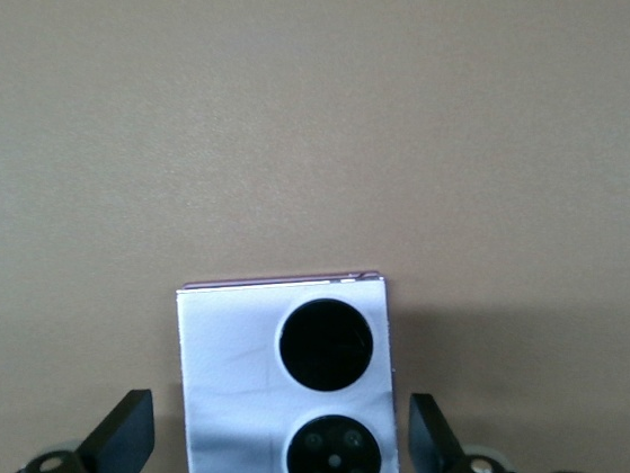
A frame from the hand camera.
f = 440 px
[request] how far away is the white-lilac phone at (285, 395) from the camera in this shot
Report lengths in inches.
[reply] 5.6in, roughly.
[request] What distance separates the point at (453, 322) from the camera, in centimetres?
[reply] The point at (453, 322) sits about 16.4cm away.
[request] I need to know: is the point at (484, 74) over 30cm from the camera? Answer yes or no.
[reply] no
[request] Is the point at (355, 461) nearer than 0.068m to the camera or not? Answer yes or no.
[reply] no
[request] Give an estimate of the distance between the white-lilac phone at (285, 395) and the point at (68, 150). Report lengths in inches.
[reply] Close to 5.0in.
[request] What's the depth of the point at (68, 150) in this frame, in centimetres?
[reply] Approximately 17.1cm.
